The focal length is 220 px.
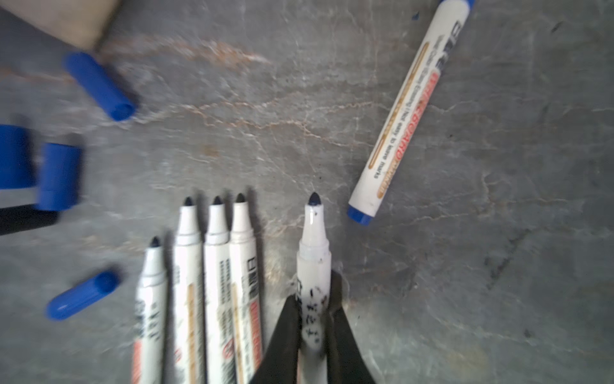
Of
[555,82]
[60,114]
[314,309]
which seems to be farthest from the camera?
[60,114]

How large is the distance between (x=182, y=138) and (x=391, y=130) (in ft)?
0.366

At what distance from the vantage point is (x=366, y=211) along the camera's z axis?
0.103m

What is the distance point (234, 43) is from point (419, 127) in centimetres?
10.6

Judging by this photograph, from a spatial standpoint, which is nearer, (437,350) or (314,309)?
(314,309)

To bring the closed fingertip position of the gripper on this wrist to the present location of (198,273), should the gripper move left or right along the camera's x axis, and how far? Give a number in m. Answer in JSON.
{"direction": "left", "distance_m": 0.060}

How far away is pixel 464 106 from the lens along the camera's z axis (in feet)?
0.356

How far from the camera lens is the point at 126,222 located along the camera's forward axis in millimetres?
128

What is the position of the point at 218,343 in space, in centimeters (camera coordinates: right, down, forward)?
(-4.9, 7.9, 11.5)

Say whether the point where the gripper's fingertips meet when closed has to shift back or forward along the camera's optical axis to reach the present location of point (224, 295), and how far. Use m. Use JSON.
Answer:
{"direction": "forward", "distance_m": 0.020}

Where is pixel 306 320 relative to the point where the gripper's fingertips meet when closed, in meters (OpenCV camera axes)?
(-0.001, -0.003, -0.013)

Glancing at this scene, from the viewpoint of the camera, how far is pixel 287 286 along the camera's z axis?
0.122m

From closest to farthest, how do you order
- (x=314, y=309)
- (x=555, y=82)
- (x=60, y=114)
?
(x=314, y=309)
(x=555, y=82)
(x=60, y=114)

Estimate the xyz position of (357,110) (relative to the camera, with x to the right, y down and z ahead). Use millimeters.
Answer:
(24, -36, 113)

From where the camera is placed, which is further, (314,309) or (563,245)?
(563,245)

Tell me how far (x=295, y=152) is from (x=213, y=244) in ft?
0.204

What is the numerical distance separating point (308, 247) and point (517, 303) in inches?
4.72

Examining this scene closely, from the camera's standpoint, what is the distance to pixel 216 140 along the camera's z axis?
12.0cm

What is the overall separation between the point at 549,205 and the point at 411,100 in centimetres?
8.9

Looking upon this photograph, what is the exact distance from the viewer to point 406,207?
11.4cm

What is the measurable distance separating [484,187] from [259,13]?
0.144 metres

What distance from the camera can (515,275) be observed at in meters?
0.112

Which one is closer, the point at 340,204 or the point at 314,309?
the point at 314,309

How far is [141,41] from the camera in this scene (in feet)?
0.391

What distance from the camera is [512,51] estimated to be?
10.5 cm

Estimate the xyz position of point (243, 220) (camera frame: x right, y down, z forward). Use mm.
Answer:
(-35, 18, 112)

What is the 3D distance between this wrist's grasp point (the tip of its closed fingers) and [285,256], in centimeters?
3.2
